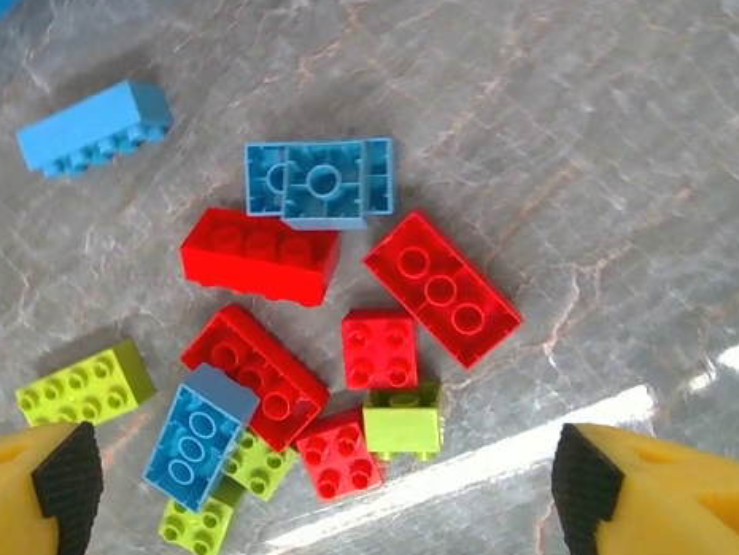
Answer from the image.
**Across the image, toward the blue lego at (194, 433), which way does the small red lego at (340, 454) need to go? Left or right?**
left

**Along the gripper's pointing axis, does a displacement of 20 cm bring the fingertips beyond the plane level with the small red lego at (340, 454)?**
Yes.

